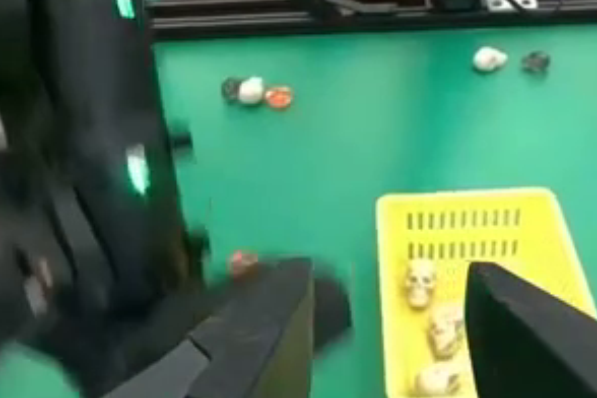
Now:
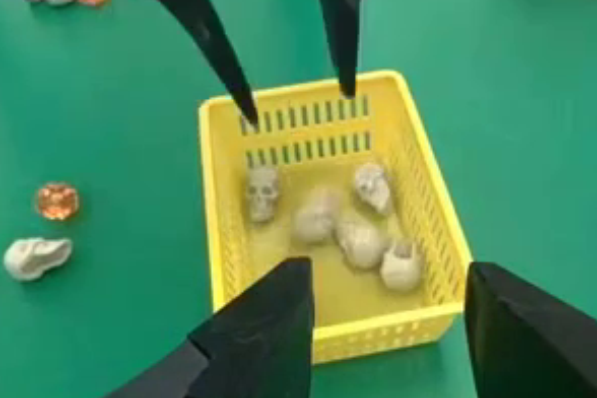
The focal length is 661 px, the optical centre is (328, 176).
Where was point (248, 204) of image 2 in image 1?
[408, 290]
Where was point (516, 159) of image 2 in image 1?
out of view
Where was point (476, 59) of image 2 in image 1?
out of view
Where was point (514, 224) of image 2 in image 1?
out of view
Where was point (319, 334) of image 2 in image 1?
out of view
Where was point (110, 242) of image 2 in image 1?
hidden
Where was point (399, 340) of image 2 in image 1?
out of view
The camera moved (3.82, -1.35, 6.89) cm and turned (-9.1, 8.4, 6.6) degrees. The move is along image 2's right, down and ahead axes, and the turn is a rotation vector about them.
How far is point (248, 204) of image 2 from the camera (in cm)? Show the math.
In image 1: (408, 290)
Lens distortion: small
With the camera's turn undone = (408, 290) rotated by (9.1, -8.4, -6.6) degrees = (317, 179)
Parallax in x = 317 - 248 = 69 px
Pixels from centre = 317 - 328 = -11 px
Depth = (focal length * move right - pixels from centre * move ahead) / parallax = (661 * 3.82 - (-11) * 6.89) / 69 = (2525.02 - (-75.79)) / 69 = 2600.81 / 69 = 37.7 cm
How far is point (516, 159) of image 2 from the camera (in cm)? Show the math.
In image 1: out of view, so can't triangulate
Estimated depth: about 40.4 cm
